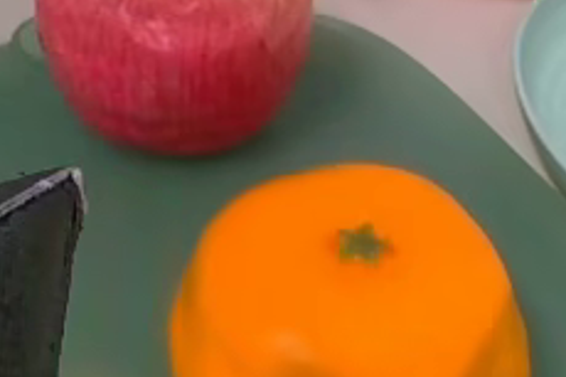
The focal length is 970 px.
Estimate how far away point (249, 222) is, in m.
0.197
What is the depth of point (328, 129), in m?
0.304
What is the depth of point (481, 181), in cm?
29.1
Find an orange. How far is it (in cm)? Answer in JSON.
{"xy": [348, 331], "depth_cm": 18.3}
